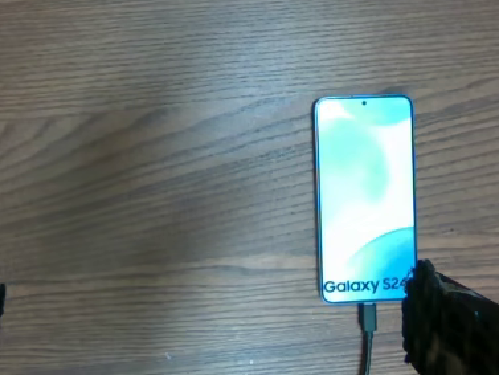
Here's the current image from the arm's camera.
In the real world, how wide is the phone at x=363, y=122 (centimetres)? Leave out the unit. 7.3
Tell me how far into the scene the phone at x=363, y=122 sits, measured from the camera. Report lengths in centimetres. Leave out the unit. 32.5
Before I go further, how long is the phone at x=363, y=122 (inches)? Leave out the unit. 6.2
